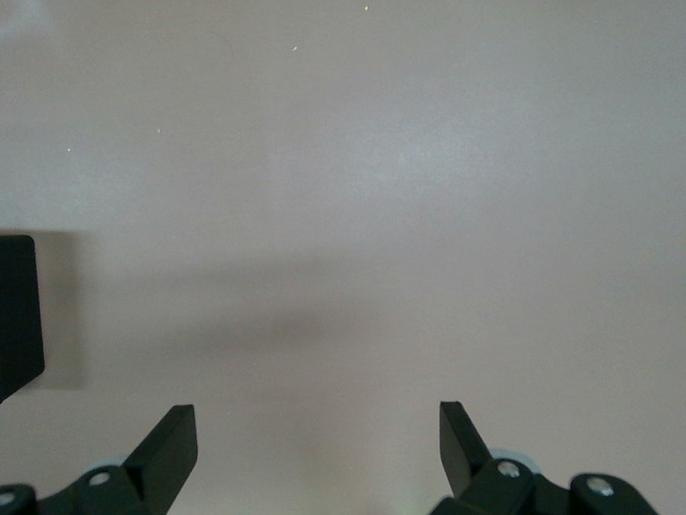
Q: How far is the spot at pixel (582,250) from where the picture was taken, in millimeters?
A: 615 mm
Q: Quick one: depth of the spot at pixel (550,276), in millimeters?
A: 622 mm
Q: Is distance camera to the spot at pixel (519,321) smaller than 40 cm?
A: no
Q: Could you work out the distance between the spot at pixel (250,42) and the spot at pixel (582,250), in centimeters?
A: 57.1 cm
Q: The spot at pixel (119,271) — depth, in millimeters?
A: 636 mm
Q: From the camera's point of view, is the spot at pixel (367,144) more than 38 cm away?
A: yes
